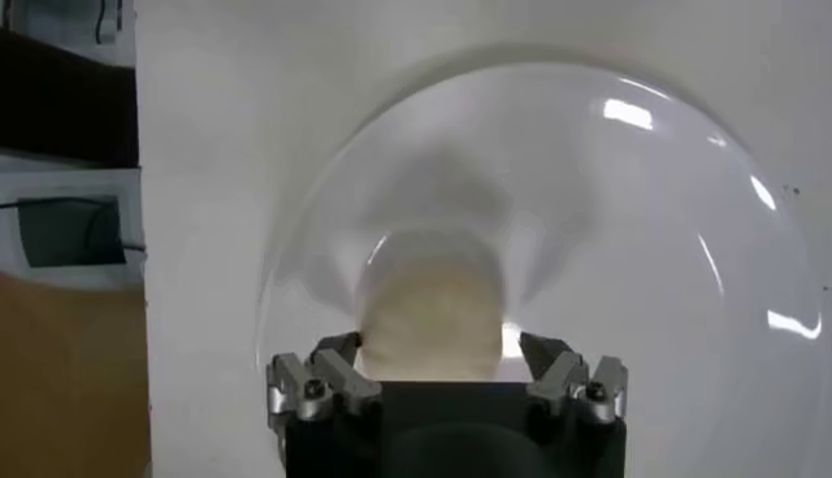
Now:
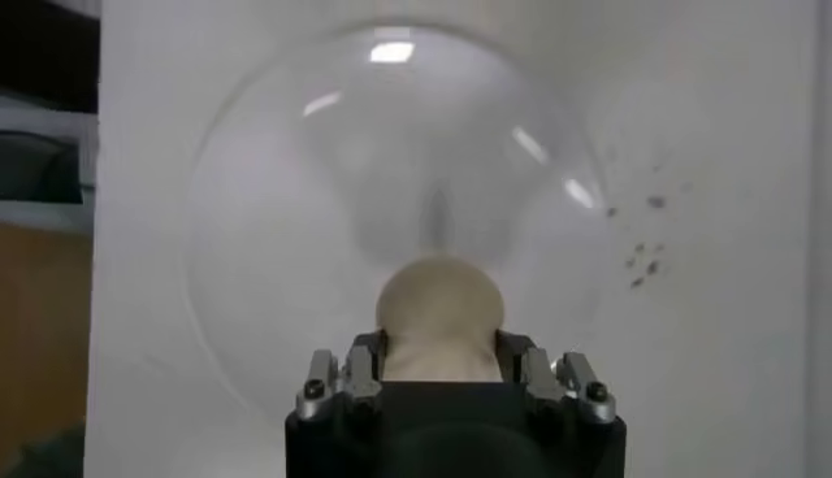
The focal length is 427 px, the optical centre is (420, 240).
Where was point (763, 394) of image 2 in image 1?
out of view
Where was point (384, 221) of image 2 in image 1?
[509, 312]
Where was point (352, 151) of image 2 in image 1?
[463, 226]
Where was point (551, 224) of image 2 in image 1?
[730, 295]
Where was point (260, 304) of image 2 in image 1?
hidden
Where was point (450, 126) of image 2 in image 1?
[587, 181]
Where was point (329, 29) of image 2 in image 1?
[417, 70]
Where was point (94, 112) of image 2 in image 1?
[130, 167]
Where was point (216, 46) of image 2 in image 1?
[277, 108]
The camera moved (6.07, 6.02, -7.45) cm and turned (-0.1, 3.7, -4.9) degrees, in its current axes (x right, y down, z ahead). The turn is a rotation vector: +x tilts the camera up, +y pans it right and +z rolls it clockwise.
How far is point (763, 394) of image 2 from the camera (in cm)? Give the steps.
In image 1: out of view, so can't triangulate
Estimated depth ≈ 36.6 cm
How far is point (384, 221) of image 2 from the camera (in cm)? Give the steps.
In image 1: (509, 312)
Lens distortion: small
With the camera's turn undone = (509, 312) rotated by (0.1, -3.7, 4.9) degrees = (474, 317)
Parallax in y = 317 − 221 = 96 px
Pixels from centre = 317 − 240 = 77 px
Depth = (focal length × move down − pixels from centre × move ahead) ÷ parallax = (427 × 6.02 − 77 × (-7.45)) ÷ 96 = (2570.54 − (-573.65)) ÷ 96 = 3144.19 ÷ 96 = 32.8 cm
